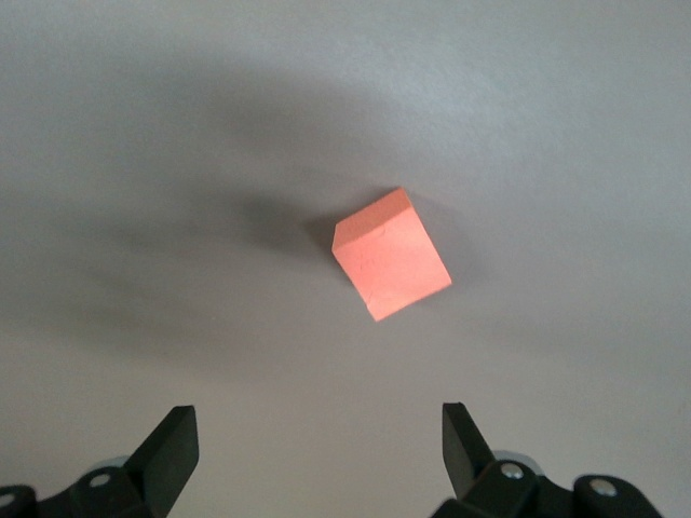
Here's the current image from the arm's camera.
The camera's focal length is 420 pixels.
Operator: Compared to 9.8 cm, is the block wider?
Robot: no
